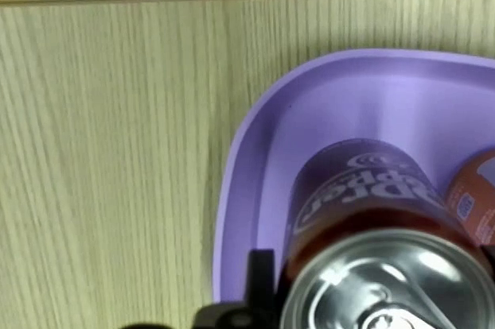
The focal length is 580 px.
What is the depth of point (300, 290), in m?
0.141
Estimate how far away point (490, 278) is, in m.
0.137
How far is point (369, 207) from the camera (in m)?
0.150
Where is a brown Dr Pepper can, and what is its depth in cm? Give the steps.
Pixel: (391, 306)
Edge pixels: (283, 269), (489, 276)
Span in the image = sqrt((489 - 283)^2 + (276 - 269)^2) = 206 px
True span: about 4.9 cm
Distance = focal length * true span / span in the image = 580 * 4.9 / 206 = 13.8 cm
